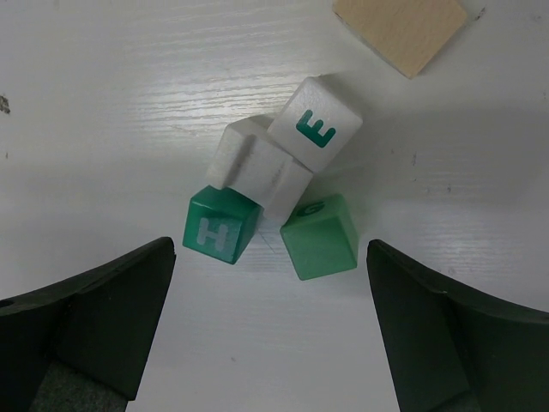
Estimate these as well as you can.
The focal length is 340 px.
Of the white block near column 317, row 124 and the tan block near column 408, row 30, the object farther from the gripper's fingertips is the tan block.
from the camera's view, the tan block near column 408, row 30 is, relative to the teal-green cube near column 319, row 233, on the right.
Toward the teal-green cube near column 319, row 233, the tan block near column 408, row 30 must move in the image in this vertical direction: down.
